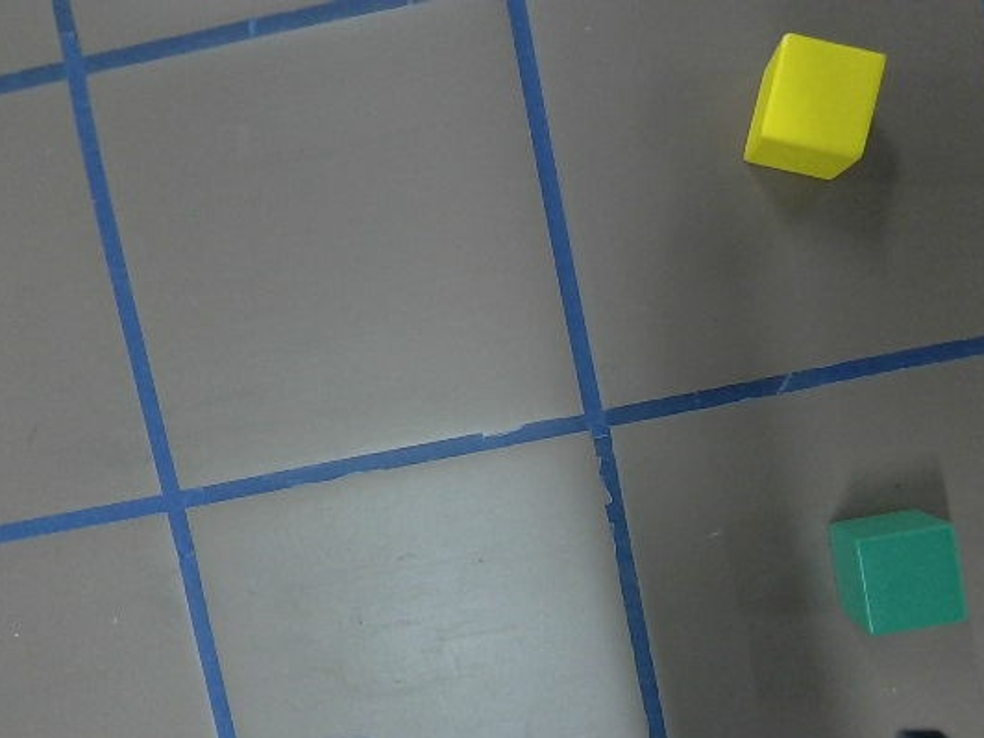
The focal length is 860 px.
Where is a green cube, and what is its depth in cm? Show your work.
Location: (897, 568)
Endpoints: (836, 581), (959, 562)
Size in pixels = √((959 - 836)² + (581 - 562)²) = 124 px
Physical size ≈ 6.2 cm
Depth = focal length × physical size / size in pixels = 860 × 6.2 / 124 = 43.0 cm
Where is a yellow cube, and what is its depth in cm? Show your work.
Location: (820, 87)
Endpoints: (758, 94), (870, 120)
Size in pixels = √((870 - 758)² + (120 - 94)²) = 115 px
Physical size ≈ 5.4 cm
Depth = focal length × physical size / size in pixels = 860 × 5.4 / 115 = 40.4 cm
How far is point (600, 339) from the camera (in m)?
0.464
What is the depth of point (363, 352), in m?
0.467
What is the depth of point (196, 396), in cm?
47.1
